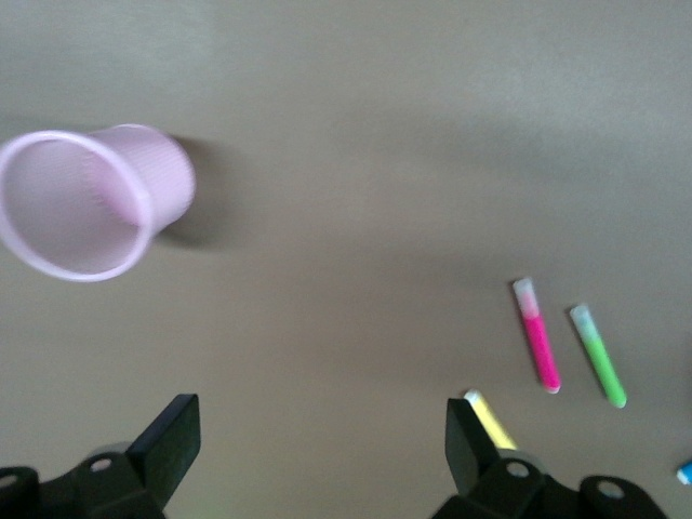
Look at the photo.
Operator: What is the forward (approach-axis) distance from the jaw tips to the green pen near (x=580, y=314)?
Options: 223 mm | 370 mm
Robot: 223 mm
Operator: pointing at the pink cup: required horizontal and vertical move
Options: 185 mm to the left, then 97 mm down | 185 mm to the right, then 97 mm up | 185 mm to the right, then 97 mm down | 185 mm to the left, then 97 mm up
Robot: 185 mm to the left, then 97 mm up
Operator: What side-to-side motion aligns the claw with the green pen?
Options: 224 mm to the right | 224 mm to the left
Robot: 224 mm to the right
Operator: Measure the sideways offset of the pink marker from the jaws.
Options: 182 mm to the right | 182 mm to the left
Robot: 182 mm to the right
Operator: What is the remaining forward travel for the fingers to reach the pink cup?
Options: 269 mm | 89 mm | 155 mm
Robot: 155 mm
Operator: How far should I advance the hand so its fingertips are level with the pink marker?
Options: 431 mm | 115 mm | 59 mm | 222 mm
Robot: 222 mm
